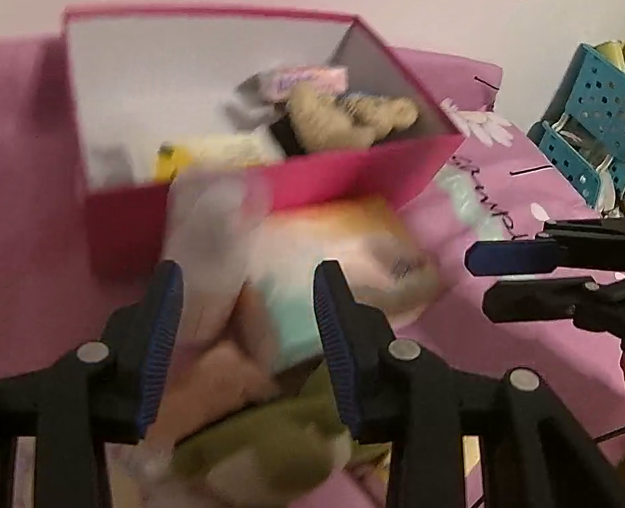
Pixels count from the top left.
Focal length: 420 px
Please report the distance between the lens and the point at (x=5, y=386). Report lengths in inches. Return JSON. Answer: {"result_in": 2.6}
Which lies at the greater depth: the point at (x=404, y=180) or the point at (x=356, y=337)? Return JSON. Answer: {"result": "point at (x=404, y=180)"}
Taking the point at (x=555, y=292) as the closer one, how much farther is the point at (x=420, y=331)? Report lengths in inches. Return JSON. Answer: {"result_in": 5.9}
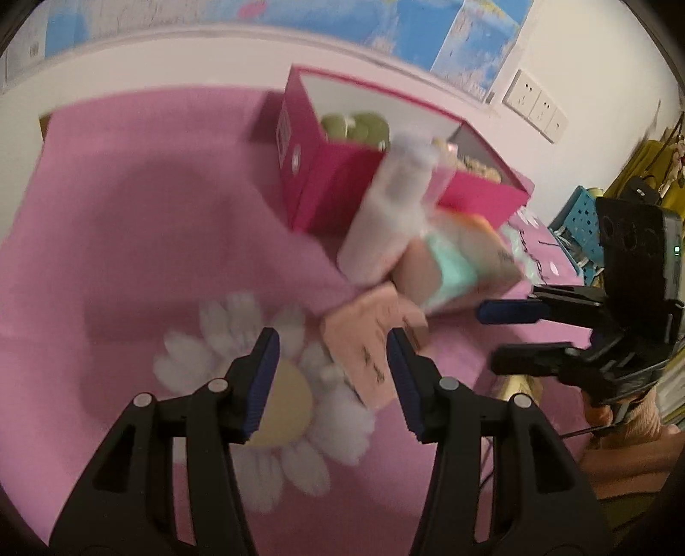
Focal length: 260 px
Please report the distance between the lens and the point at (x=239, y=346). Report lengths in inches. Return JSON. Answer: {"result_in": 6.1}
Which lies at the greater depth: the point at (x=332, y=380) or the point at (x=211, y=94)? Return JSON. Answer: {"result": "point at (x=211, y=94)"}
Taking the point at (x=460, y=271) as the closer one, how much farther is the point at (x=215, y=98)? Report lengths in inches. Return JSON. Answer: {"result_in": 3.5}
